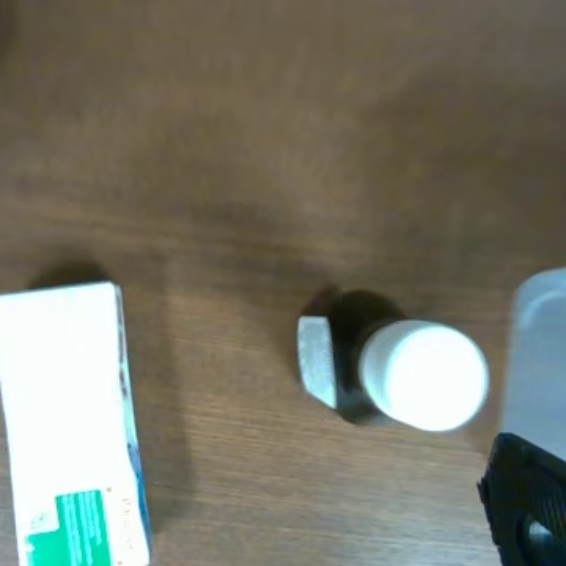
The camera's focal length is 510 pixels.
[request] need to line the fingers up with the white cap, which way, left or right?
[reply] right
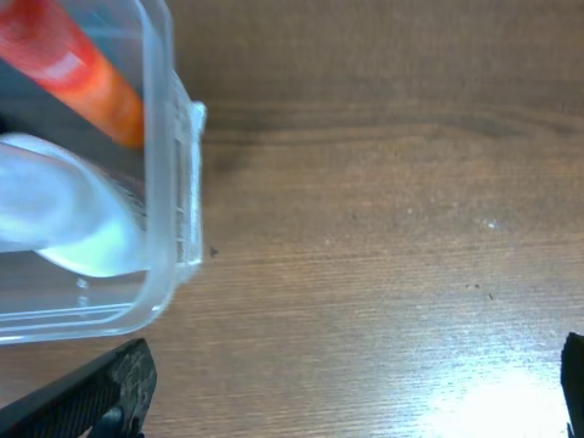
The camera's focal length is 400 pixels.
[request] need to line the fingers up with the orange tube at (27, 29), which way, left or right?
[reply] left
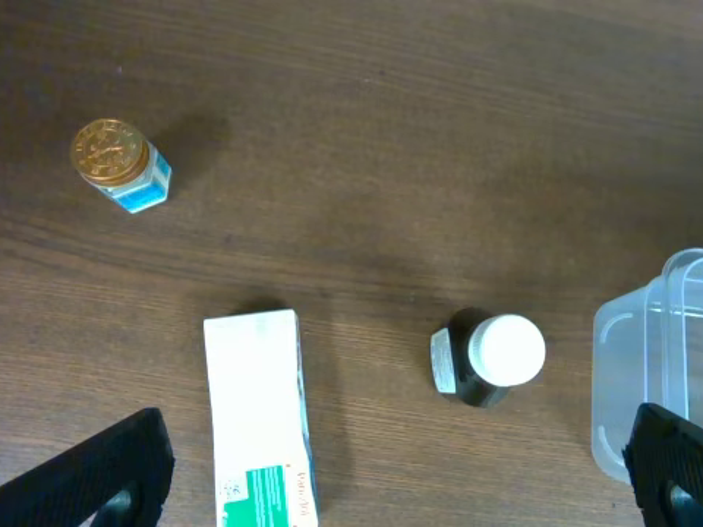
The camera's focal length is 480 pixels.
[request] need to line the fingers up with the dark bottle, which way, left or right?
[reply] right
